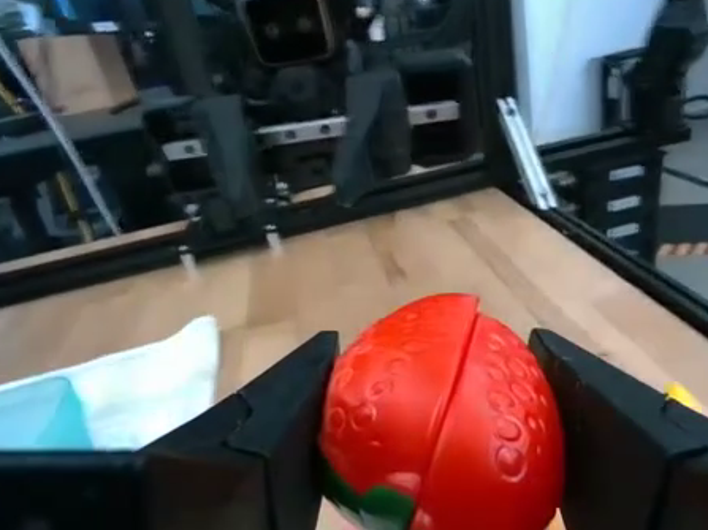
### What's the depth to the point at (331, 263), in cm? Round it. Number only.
57

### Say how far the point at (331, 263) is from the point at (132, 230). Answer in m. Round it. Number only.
0.57

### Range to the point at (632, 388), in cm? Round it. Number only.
7

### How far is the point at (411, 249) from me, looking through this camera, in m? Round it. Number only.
0.56

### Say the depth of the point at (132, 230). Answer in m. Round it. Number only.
0.98

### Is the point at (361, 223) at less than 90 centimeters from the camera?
yes

